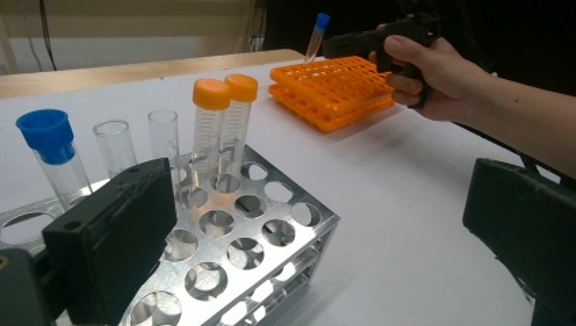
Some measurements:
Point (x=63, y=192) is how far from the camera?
137 millimeters.
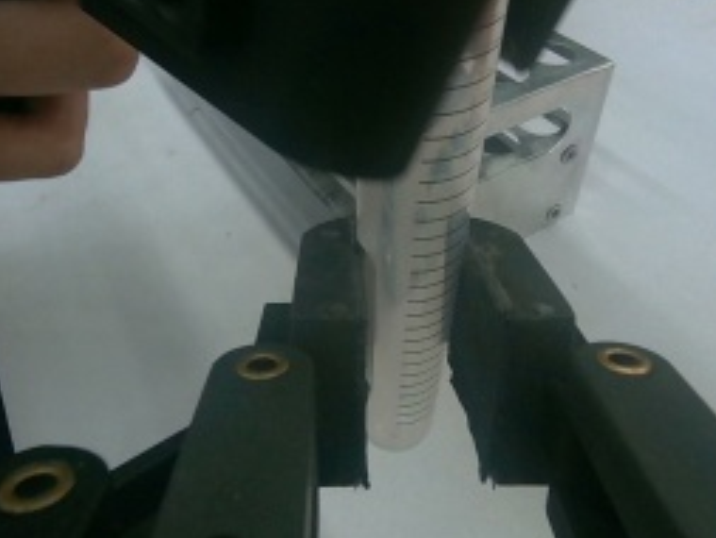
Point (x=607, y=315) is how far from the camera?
237 millimeters.
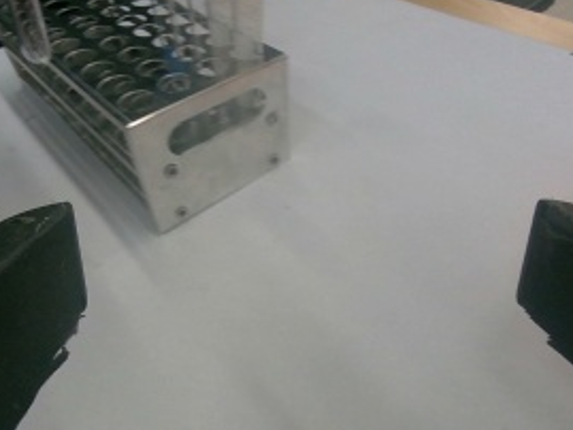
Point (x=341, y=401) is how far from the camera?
194 millimeters.
